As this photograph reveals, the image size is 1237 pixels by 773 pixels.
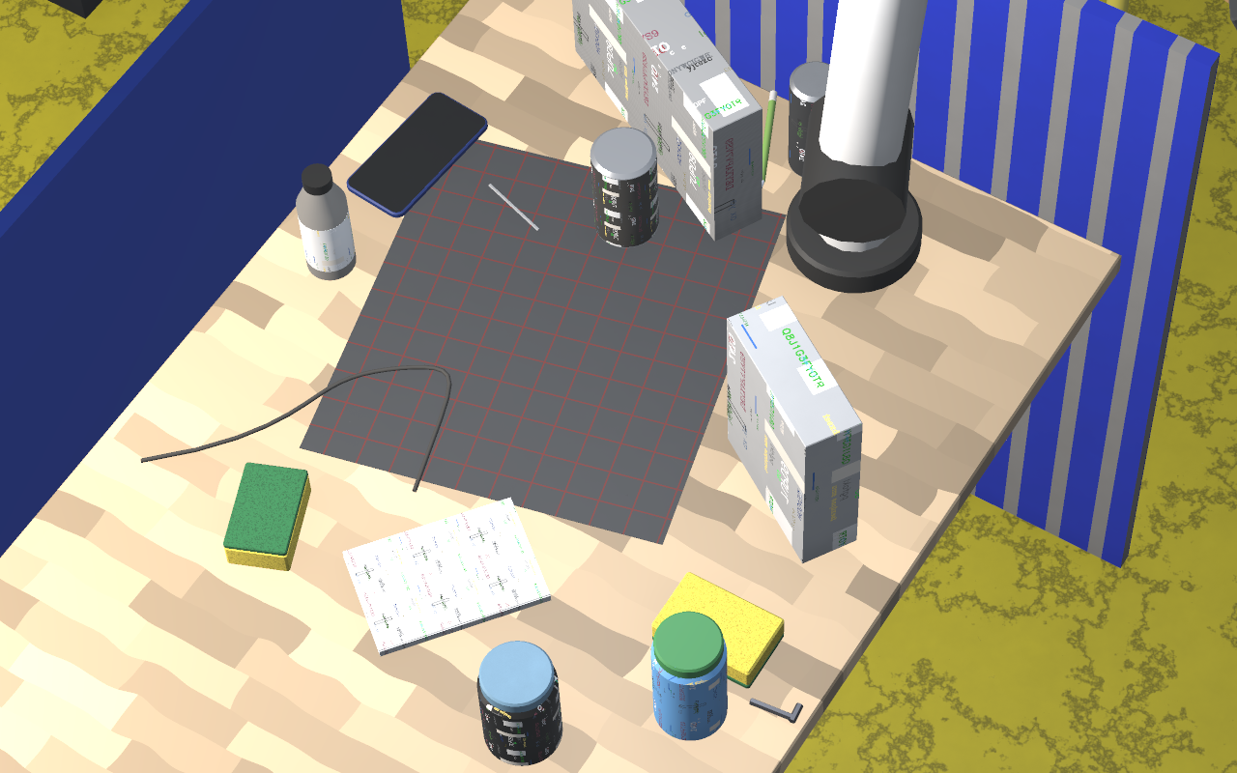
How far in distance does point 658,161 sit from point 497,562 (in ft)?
1.660

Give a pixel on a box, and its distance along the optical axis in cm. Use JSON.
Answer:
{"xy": [679, 103], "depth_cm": 331.0}

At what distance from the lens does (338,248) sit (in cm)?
335.5

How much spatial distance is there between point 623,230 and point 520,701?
23.39 inches

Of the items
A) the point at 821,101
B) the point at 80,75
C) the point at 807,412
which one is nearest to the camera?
the point at 807,412

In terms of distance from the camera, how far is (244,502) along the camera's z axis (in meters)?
3.207

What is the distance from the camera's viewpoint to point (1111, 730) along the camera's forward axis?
13.086 feet

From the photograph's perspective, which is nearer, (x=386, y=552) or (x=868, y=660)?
(x=386, y=552)

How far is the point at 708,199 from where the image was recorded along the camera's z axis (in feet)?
11.026

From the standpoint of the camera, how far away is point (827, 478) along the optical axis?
308.3 cm

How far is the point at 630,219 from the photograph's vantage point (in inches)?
132.30

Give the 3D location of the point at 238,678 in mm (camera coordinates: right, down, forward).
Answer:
(-357, 274, 3141)

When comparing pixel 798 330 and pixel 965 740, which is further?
pixel 965 740

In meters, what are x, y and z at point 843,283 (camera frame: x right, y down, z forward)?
(0.225, -0.103, 3.348)

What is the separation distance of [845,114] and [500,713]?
2.174 feet

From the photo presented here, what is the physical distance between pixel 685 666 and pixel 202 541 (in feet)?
1.742

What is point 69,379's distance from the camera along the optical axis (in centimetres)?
351.6

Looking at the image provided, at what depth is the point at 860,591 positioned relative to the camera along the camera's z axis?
3.171m
